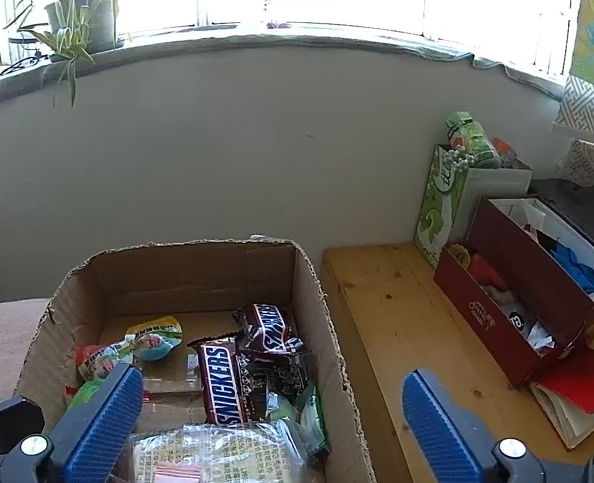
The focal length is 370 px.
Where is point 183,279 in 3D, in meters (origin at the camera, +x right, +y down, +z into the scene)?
(-0.086, 0.028, 0.269)

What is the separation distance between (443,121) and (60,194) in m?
0.762

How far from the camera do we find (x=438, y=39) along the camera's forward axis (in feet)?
4.290

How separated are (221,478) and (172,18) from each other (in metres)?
1.372

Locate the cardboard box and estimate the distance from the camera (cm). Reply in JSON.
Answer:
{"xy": [336, 408], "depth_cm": 17.2}

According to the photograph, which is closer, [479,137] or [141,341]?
[141,341]

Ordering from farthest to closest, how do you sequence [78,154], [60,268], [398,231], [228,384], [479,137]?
[398,231] > [60,268] > [479,137] > [78,154] > [228,384]

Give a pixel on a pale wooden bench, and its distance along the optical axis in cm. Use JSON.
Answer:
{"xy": [394, 313], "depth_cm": 65.3}

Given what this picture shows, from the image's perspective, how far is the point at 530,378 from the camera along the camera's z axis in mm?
490

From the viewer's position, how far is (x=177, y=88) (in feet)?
1.829

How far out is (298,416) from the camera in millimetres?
188

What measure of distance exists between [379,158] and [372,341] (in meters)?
0.351

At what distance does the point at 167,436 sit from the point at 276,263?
0.476 feet

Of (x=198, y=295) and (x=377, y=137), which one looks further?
(x=377, y=137)

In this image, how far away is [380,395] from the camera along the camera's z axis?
51.4 centimetres

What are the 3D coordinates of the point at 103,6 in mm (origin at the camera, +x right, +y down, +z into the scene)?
(-291, -377, 436)

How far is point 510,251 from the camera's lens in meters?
0.583

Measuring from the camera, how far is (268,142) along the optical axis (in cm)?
64.6

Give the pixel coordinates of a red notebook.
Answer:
(579, 391)

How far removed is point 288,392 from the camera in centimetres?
20.5

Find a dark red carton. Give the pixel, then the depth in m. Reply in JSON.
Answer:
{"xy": [524, 305], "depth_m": 0.559}
